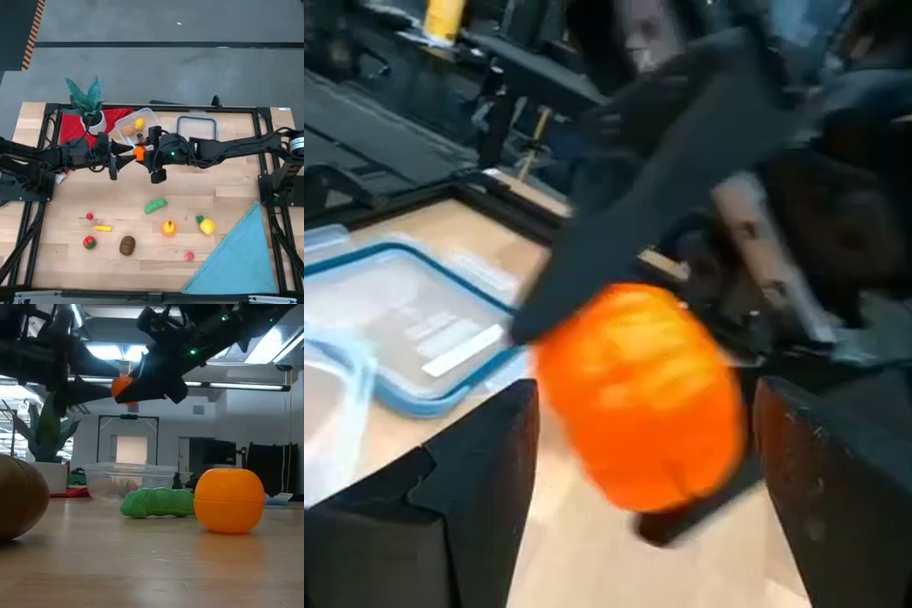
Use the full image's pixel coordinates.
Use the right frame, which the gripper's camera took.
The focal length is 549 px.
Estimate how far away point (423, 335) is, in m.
0.41
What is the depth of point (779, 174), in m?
0.15
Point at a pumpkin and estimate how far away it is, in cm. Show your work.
Location: (640, 397)
Opposite edges: (576, 312), (713, 489)
Apparent size = √((713 - 576)² + (489 - 312)²) = 224 px
Actual size ≈ 4.4 cm
Distance = focal length × actual size / apparent size = 549 × 4.4 / 224 = 10.8 cm
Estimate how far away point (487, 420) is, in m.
0.08
